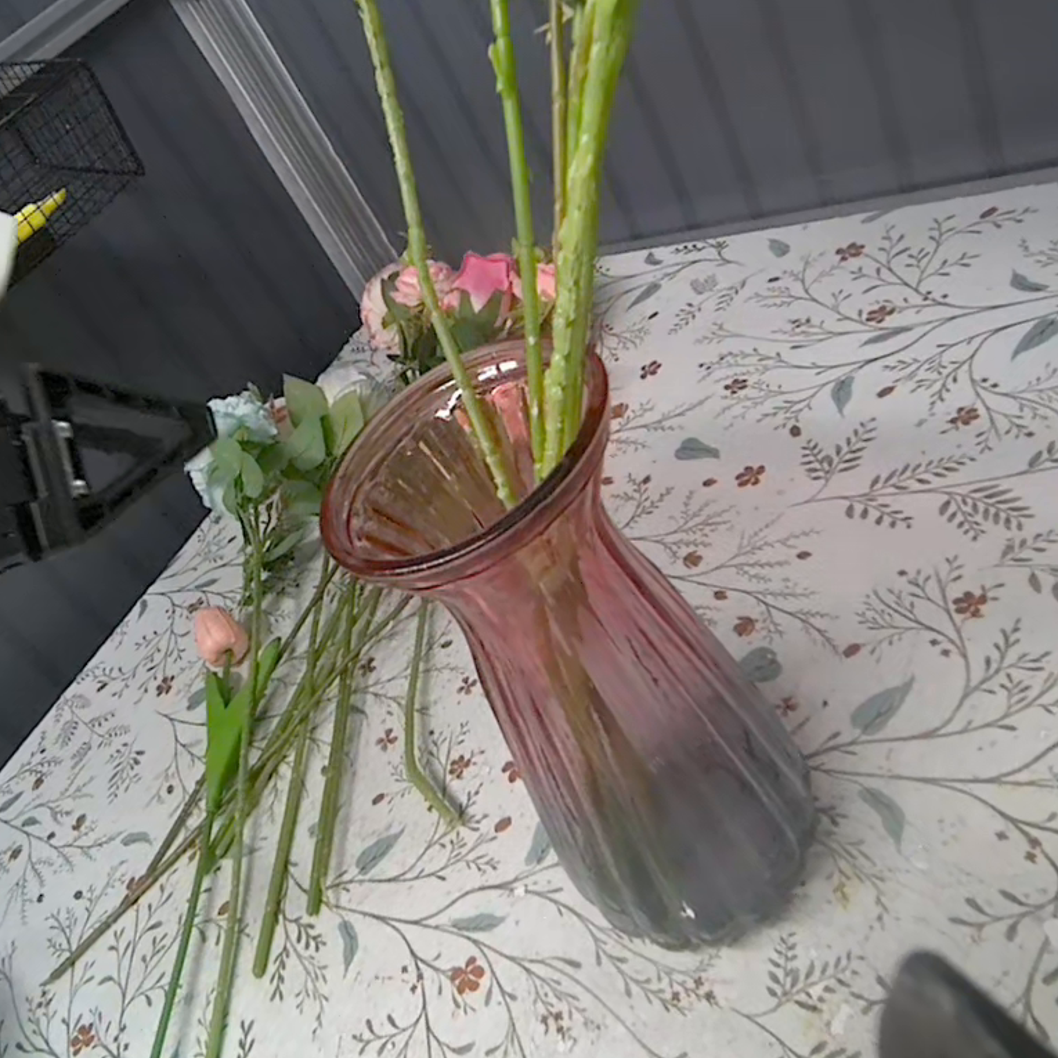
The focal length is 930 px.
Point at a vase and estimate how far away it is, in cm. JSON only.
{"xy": [660, 762], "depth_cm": 30.9}
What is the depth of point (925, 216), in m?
0.60
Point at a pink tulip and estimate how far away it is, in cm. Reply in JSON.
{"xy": [217, 629], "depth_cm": 65.8}
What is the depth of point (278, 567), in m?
0.72
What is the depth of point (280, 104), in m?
0.93
